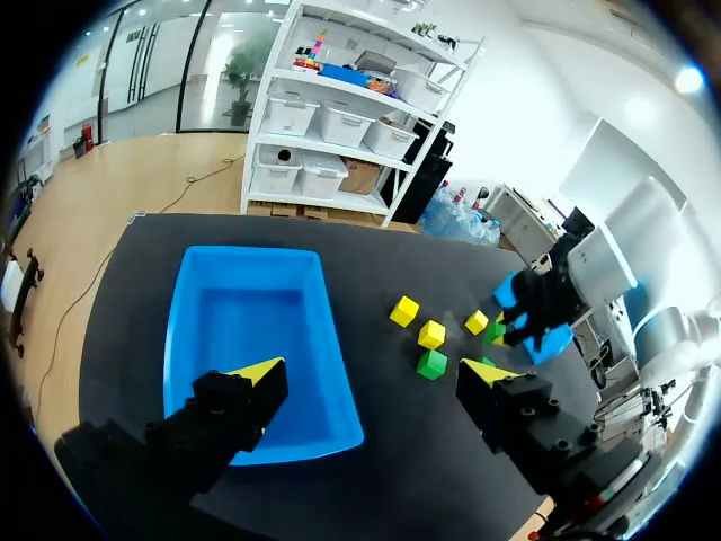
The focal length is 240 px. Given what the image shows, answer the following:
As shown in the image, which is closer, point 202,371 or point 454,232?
point 202,371

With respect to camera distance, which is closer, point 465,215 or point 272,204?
point 272,204

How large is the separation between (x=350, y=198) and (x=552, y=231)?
2003 millimetres

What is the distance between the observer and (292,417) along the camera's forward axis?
21.2 cm

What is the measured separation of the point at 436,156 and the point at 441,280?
1.49 metres

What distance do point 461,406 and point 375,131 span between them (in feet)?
5.05

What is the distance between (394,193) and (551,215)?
2146 mm

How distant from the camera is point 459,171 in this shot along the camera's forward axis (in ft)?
7.20

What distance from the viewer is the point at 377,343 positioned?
327 millimetres

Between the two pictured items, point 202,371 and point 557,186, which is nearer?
point 202,371

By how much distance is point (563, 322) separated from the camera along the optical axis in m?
0.26

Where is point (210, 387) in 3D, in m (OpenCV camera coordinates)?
(-0.055, 0.038, 0.060)

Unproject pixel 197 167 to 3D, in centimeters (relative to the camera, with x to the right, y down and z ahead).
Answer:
(-152.7, -95.2, 150.6)

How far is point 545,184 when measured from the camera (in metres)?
2.56

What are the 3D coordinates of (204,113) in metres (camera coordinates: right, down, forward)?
(-2.048, -1.992, 1.836)

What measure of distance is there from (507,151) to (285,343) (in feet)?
9.39

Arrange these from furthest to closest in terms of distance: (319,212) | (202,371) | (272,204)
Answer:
1. (319,212)
2. (272,204)
3. (202,371)

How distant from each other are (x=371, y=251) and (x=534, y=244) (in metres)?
2.86

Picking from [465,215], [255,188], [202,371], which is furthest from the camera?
[465,215]

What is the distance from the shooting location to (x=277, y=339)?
26.6cm

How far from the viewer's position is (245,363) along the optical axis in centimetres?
22.9

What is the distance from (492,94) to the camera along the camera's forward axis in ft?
5.09

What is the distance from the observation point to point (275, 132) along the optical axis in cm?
112.9
